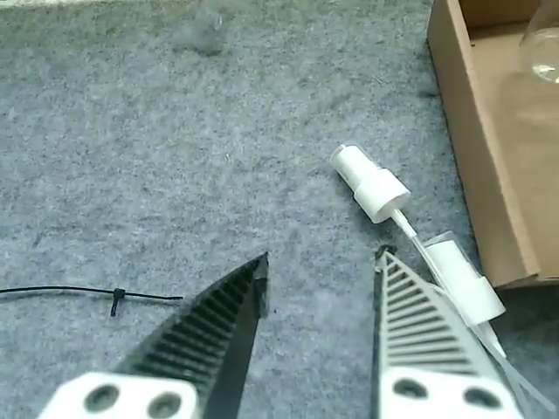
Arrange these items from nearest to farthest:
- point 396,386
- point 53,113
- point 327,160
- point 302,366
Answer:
point 396,386 < point 302,366 < point 327,160 < point 53,113

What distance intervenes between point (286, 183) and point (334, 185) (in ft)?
0.084

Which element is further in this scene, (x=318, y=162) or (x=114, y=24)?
(x=114, y=24)

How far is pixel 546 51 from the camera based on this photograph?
21.9 cm

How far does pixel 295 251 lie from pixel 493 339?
0.096 metres

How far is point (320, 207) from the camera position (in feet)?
0.690

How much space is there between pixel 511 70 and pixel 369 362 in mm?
174

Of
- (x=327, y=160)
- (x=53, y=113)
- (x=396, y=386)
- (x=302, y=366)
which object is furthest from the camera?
(x=53, y=113)

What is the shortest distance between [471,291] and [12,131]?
0.277m

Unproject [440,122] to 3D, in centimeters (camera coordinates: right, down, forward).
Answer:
(8.8, -4.7, 21.6)

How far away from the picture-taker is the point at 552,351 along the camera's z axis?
6.97 inches

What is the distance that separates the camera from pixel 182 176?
22.5cm

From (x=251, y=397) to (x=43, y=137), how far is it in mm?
197

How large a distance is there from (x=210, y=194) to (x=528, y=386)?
0.576ft

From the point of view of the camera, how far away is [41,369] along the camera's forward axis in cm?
20.2

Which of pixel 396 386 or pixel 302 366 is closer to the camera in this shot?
pixel 396 386

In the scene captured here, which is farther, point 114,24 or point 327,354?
point 114,24

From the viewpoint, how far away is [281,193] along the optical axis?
21.5 cm

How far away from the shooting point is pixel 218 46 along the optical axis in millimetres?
251

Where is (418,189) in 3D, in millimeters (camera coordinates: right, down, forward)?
(73, -10, 207)

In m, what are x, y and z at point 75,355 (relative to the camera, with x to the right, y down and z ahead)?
(-0.104, 0.075, 0.203)

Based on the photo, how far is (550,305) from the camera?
18.3cm

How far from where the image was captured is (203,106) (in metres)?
0.238
